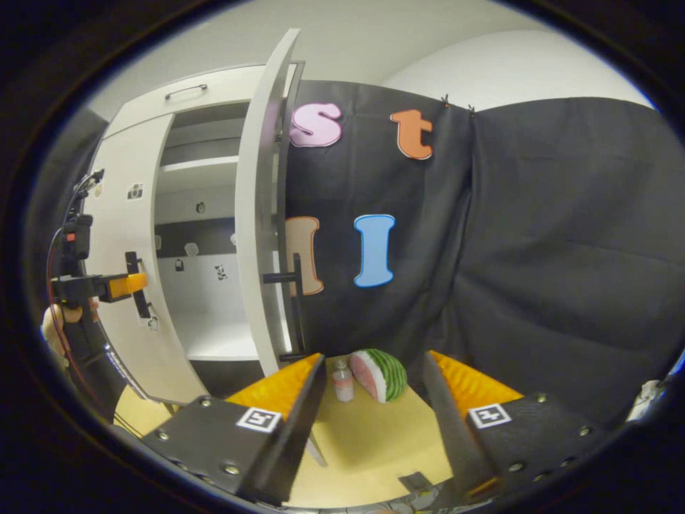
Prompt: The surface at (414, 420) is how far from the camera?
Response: 52.9cm.

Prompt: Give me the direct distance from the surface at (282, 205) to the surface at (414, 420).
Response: 78.3cm.

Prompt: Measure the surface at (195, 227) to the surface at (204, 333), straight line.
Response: 34.9cm.

